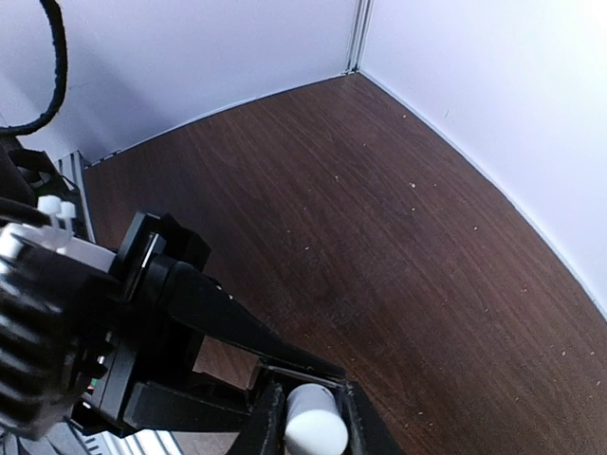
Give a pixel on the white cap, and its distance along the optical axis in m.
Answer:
(315,431), 0.064 m

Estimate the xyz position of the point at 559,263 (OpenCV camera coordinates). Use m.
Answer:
(0.493, 0.076, 0.495)

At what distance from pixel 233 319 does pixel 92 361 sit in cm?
5.4

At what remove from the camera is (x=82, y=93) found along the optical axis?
0.459 metres

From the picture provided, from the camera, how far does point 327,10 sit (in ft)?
2.105

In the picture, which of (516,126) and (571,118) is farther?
(516,126)

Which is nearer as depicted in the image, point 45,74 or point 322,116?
point 45,74

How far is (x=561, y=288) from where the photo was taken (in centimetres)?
46.5

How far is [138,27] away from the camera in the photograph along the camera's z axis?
1.441ft

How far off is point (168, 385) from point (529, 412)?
0.502m

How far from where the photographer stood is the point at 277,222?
491mm

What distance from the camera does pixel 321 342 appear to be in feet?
1.294

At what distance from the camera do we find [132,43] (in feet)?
1.491

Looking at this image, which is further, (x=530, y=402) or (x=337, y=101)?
(x=337, y=101)

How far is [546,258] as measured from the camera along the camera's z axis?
1.639ft

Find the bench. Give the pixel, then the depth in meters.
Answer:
(379,218), 0.513 meters

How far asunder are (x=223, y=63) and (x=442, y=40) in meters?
0.468

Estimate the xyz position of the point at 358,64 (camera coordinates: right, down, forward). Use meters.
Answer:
(0.138, -0.443, 0.807)

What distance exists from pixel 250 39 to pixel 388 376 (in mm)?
668
